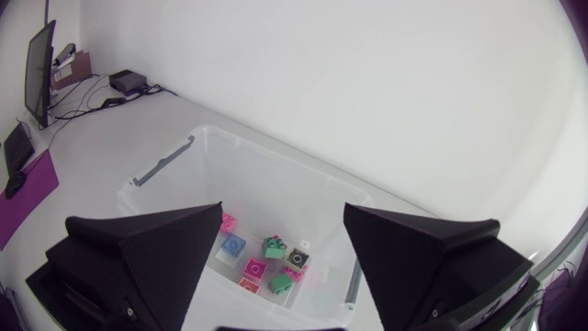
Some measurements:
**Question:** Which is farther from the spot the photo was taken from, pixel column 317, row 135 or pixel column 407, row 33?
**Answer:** pixel column 317, row 135

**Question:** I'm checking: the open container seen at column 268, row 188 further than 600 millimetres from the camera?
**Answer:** No.

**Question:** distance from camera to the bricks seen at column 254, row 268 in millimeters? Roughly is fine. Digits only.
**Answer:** 307

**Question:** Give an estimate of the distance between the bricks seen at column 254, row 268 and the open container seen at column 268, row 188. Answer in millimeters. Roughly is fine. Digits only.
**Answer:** 139

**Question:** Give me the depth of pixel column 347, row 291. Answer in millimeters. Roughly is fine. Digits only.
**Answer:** 170

